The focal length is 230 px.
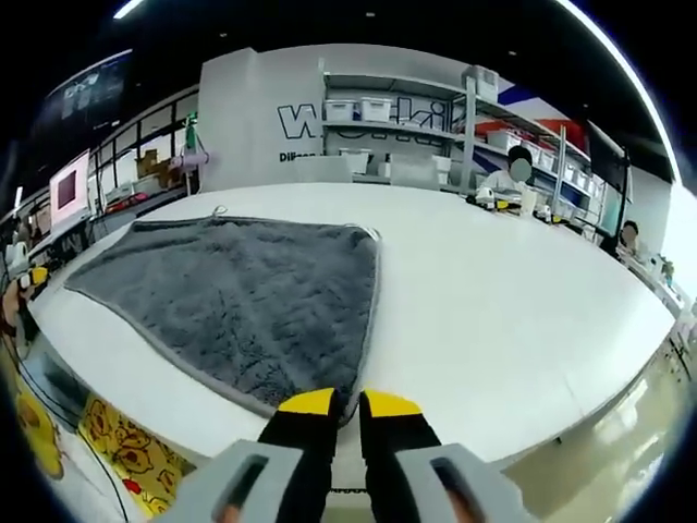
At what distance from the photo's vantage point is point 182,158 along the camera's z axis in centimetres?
167.8

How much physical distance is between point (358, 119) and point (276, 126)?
1080mm

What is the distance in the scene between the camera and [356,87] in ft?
6.373

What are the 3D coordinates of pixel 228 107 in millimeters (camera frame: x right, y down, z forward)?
(-1523, -2165, 1950)

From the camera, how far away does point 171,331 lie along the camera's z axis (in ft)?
0.538

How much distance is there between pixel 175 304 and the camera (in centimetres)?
19.9

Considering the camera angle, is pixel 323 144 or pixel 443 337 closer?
pixel 443 337

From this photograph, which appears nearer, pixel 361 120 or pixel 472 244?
pixel 472 244

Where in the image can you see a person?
[512,180]

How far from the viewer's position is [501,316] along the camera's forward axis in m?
0.217

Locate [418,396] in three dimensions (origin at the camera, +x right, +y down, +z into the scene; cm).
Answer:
(4.8, 8.1, 14.1)

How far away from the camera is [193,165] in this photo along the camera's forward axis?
187.1cm

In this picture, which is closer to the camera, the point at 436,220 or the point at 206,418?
the point at 206,418

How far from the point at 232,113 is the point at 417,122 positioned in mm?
2306

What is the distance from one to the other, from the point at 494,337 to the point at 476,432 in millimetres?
108

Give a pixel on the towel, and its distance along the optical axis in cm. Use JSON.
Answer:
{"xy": [240, 300], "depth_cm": 21.3}

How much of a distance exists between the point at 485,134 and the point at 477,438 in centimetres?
333.2

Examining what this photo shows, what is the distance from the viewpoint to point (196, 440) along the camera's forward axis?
95 millimetres

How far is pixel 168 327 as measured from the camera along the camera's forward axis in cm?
16.8
